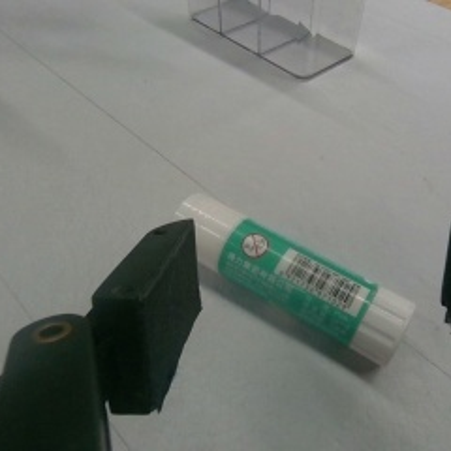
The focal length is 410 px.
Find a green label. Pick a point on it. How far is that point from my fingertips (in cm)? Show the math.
Where the fingertips would meet: at (317, 248), depth ≈ 11.2 cm
Green label: at (326, 295), depth ≈ 14.2 cm
Forward = object depth - fingertip depth = 14.2 - 11.2 = 3.0 cm
Right of the fingertips ≈ 0.6 cm
Down from the fingertips ≈ 1.8 cm
Straight-line distance = sqrt(forward^2 + right^2 + down^2) = sqrt(3.0^2 + 0.6^2 + 1.8^2) = 3.5 cm
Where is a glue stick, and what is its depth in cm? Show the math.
Location: (356, 311)
Edge pixels: (274, 303), (303, 246)
Size in pixels = sqrt((303 - 274)^2 + (303 - 246)^2) = 64 px
Actual size ≈ 2.3 cm
Depth = focal length * actual size / size in pixels = 410 * 2.3 / 64 = 14.7 cm
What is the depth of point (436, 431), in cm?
13.8
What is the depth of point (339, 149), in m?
0.229
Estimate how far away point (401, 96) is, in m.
0.267
